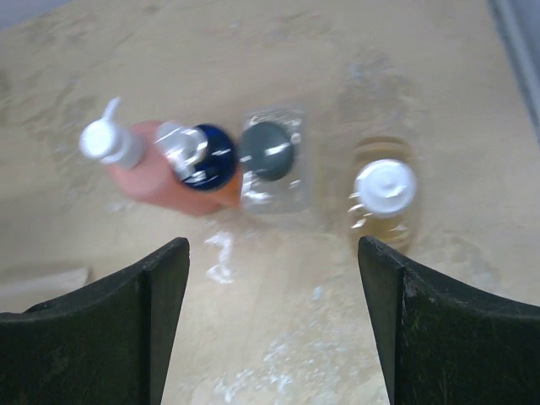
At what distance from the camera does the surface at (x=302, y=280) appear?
360 mm

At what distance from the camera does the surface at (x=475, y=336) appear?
63 mm

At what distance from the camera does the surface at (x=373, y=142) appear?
365 mm

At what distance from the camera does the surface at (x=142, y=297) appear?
97 mm

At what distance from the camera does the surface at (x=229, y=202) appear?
310 mm

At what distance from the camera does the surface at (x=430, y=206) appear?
340 mm

